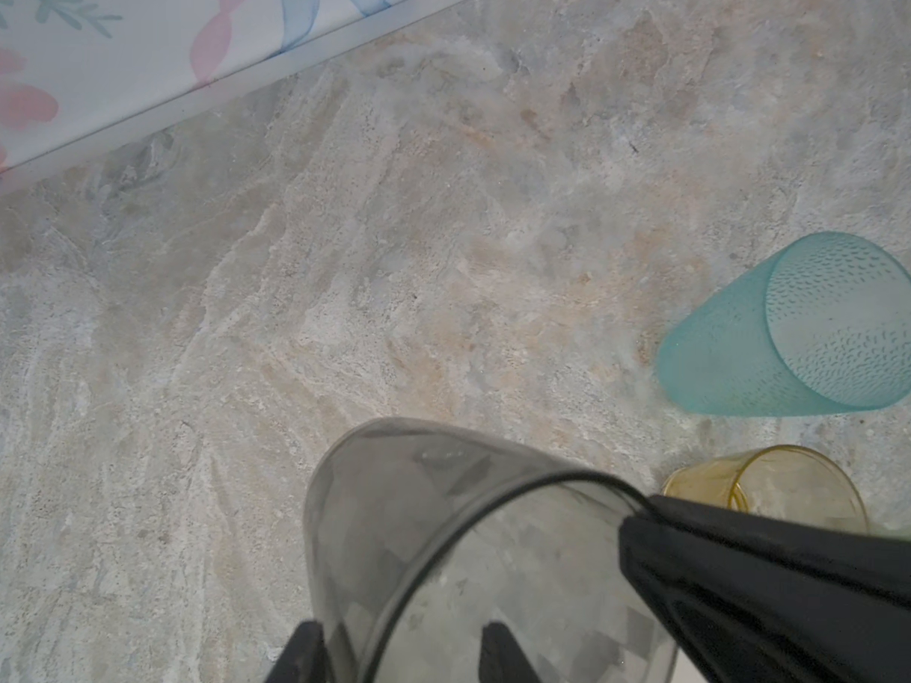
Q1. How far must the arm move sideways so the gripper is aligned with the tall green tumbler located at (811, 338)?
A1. Right by 185 mm.

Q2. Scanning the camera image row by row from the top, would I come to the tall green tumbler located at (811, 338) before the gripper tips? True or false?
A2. True.

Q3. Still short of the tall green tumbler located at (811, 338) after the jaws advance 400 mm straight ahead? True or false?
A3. False.

